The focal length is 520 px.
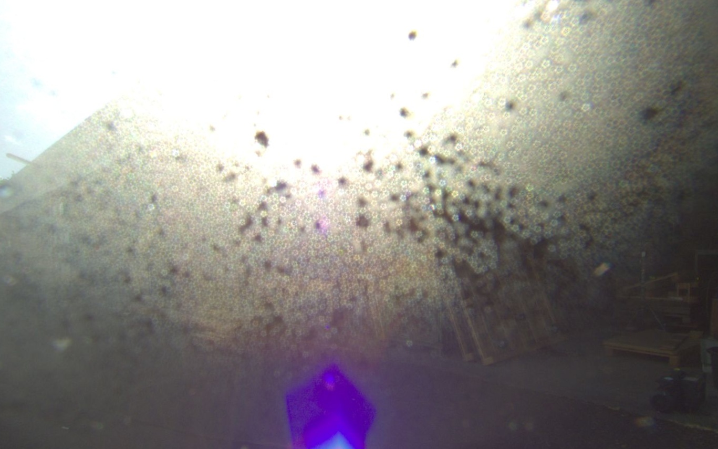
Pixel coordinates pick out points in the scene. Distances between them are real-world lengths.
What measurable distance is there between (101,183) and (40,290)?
13.4 metres

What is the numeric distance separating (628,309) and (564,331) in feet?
5.39

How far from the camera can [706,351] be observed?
5.60m

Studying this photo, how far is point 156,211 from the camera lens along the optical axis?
42.5 m

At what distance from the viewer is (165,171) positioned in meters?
25.3

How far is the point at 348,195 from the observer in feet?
32.6

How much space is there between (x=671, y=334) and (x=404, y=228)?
3.84 metres

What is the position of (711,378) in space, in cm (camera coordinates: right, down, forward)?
(358, 152, 544)

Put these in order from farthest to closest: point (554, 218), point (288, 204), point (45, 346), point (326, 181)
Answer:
point (288, 204), point (554, 218), point (326, 181), point (45, 346)

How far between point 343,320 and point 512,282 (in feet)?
9.18

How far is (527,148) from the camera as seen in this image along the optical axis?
17.8 meters

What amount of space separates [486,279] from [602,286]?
5689 mm

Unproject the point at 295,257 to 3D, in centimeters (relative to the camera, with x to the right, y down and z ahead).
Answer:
(-105, 52, 839)

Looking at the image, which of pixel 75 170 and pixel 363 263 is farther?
pixel 75 170

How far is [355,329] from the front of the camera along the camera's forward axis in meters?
7.96

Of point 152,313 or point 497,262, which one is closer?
point 497,262

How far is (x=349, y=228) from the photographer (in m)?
9.95

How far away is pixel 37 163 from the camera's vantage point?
2145 cm

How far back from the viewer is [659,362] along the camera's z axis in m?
6.13

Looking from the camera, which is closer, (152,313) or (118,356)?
(118,356)

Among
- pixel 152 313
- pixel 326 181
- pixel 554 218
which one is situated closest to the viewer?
pixel 152 313

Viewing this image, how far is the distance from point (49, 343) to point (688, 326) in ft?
31.7

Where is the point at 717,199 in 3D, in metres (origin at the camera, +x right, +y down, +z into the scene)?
(10.72, -0.66, 16.46)
